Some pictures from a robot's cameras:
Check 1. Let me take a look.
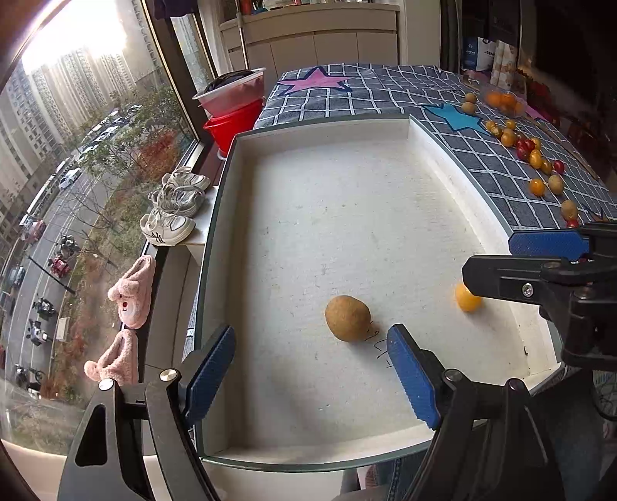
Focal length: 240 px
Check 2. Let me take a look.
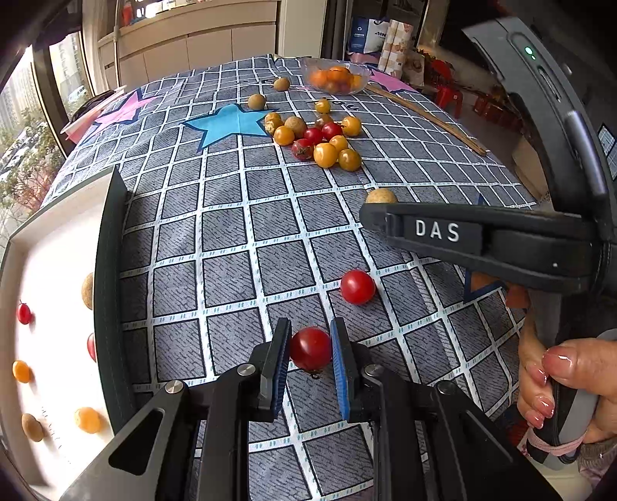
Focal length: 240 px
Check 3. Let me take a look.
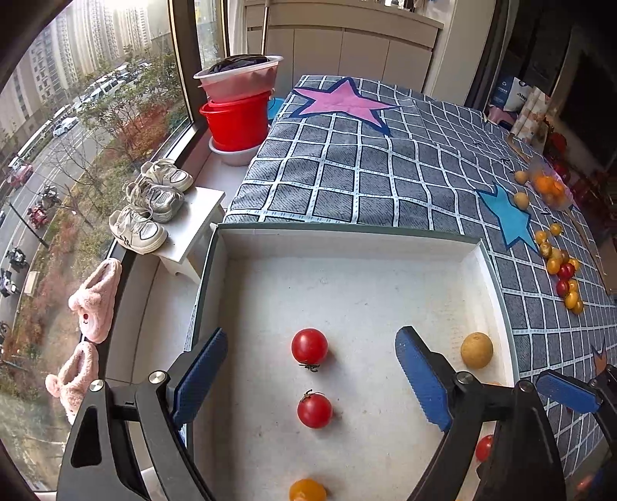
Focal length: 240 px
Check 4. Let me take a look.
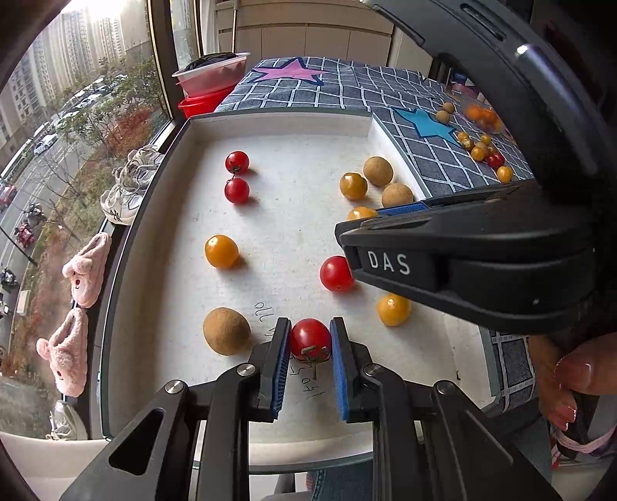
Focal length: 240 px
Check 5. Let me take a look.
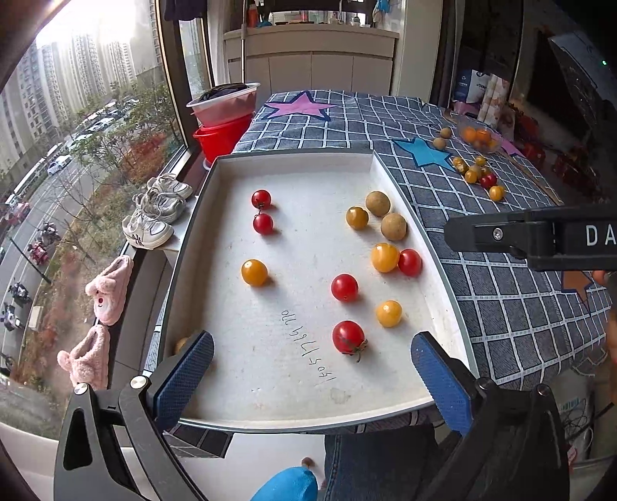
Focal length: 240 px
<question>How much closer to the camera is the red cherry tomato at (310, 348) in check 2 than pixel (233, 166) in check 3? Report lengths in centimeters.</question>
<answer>93.6</answer>
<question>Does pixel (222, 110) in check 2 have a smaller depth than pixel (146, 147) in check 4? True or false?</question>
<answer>true</answer>
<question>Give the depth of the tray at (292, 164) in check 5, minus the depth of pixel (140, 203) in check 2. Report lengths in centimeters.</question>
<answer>11.1</answer>
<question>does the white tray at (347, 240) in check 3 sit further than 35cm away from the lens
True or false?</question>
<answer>false</answer>
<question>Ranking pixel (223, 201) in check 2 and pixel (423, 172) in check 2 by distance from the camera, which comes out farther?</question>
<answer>pixel (423, 172) in check 2</answer>
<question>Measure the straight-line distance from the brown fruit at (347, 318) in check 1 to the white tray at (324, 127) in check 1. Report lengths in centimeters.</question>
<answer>21.8</answer>
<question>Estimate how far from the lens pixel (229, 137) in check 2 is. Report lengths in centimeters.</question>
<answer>23.5</answer>
